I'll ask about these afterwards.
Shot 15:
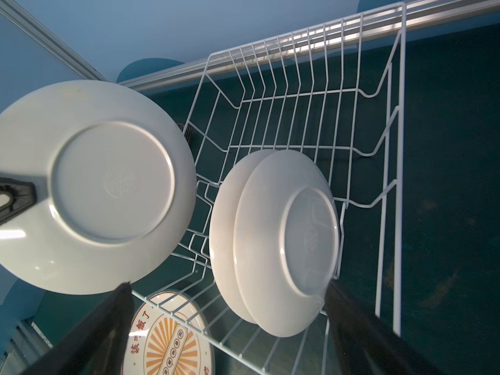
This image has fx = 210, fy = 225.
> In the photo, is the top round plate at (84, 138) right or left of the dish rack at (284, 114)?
Left.
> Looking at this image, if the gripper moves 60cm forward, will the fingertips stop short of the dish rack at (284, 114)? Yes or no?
No.
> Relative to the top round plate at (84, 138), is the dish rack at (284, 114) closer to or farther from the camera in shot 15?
Farther.
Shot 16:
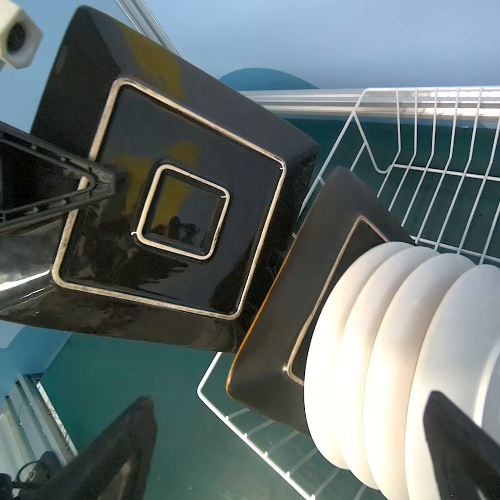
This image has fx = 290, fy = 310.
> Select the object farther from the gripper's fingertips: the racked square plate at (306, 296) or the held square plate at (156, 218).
The held square plate.
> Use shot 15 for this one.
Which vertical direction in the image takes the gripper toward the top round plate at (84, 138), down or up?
Up.
